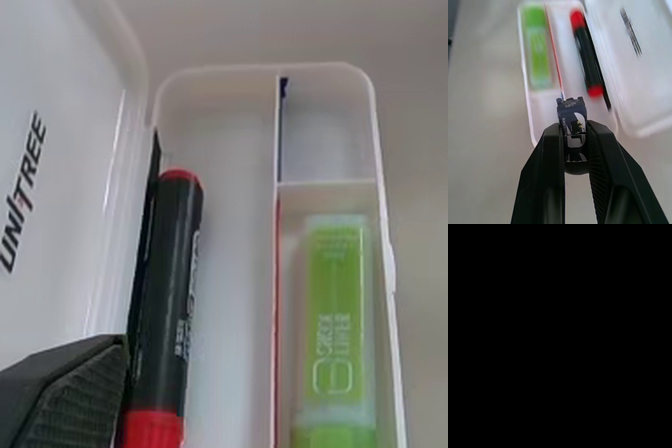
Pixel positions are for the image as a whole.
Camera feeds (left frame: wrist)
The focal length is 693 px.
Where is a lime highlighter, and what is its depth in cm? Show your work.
Location: (331, 392)
Edges: (296, 385), (373, 385)
Span in pixels = 373 - 296 = 77 px
Actual span ≈ 2.4 cm
Distance = focal length * actual span / span in pixels = 693 * 2.4 / 77 = 21.6 cm
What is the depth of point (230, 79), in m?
0.279
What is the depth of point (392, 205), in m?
0.257
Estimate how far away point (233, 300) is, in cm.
23.4
